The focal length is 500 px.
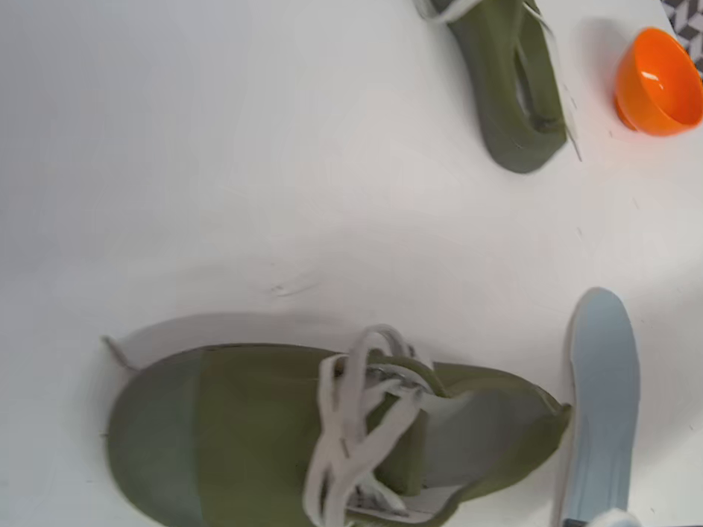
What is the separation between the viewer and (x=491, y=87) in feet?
1.316

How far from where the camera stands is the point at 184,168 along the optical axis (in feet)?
1.092

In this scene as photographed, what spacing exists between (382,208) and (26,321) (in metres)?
0.218

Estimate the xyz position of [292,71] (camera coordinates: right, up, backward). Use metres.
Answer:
(-0.039, 0.132, -0.384)

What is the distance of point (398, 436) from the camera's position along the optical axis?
218 millimetres

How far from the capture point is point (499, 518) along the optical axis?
0.341 m

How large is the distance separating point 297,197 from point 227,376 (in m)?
0.138

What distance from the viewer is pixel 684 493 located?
0.405 metres

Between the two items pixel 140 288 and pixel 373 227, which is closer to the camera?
pixel 140 288

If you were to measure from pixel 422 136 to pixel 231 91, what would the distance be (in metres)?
0.148

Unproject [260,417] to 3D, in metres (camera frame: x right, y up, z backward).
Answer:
(-0.041, -0.071, -0.254)

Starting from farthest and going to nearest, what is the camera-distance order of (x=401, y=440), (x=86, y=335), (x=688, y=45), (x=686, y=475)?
(x=688, y=45) → (x=686, y=475) → (x=86, y=335) → (x=401, y=440)

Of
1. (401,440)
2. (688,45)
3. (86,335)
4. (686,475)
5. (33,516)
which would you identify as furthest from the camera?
(688,45)

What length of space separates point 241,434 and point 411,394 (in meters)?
0.084

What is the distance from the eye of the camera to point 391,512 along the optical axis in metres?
0.229

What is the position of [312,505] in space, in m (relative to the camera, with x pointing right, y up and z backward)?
(-0.015, -0.099, -0.222)

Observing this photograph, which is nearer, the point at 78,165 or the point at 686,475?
the point at 78,165

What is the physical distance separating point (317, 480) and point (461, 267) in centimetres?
21.5

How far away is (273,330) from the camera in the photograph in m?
0.322

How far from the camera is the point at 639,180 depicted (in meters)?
0.510

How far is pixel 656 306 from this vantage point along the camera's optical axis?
46.4 cm

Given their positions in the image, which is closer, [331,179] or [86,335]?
[86,335]

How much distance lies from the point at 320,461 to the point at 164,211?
0.174 m
